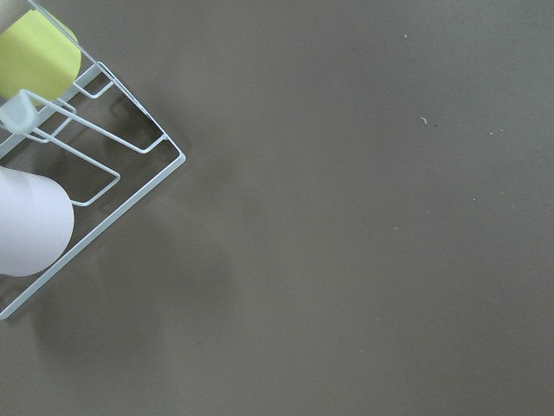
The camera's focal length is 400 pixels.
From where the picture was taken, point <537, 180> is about 361 mm away.
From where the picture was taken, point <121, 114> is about 407 mm away.
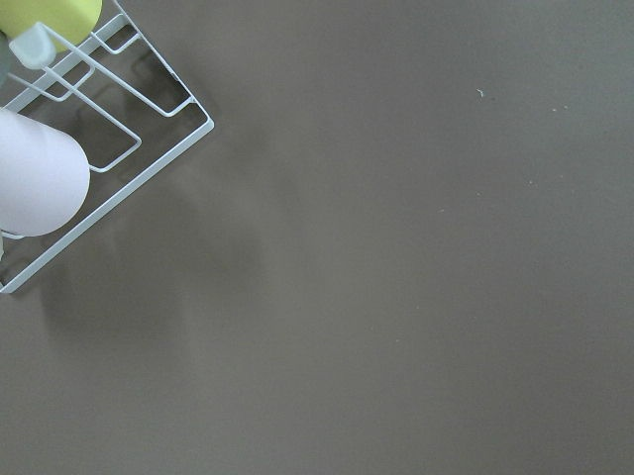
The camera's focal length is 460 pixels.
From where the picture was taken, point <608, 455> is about 351 mm away.
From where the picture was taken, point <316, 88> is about 405 mm away.
